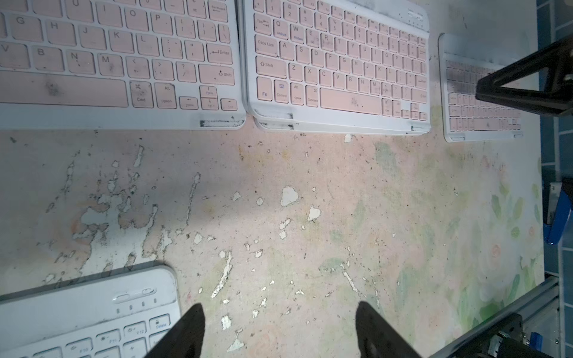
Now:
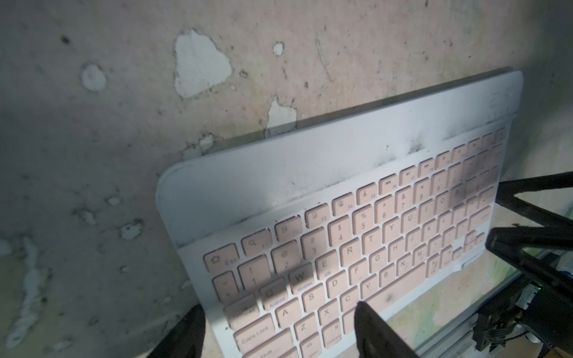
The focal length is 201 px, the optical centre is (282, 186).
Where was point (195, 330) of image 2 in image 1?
on the gripper
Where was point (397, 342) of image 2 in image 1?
on the gripper
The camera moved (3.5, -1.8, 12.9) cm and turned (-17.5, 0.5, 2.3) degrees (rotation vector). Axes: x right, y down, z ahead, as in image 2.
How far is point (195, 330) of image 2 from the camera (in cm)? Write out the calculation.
In image 1: it moves with the camera, so can't triangulate
Depth by eye ≈ 8.0 cm
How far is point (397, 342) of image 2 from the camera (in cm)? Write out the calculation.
In image 1: it moves with the camera, so can't triangulate
Depth by eye ≈ 6.7 cm
